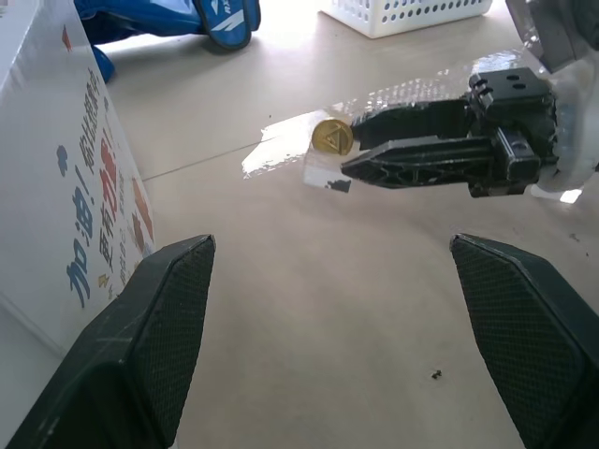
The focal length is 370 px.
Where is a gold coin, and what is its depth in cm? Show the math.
Location: (333, 137)
Endpoints: (313, 132), (352, 139)
Apparent span = √((352 - 313)² + (139 - 132)²) = 40 px
Physical span ≈ 2.5 cm
Depth = focal length · physical span / apparent span = 370 · 2.5 / 40 = 23.1 cm
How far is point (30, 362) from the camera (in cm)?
7.2
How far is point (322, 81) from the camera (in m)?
0.406
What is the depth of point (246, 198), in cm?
27.8
